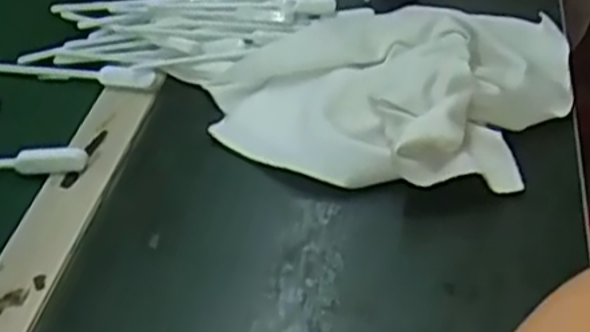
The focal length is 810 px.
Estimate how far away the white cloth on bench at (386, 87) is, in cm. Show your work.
Opposite edges: (201, 85), (573, 97)
Real size: about 26.2 cm
Size in pixels = sqrt((573 - 201)^2 + (97 - 85)^2) = 372 px
Depth = focal length * real size / size in pixels = 810 * 26.2 / 372 = 57.0 cm
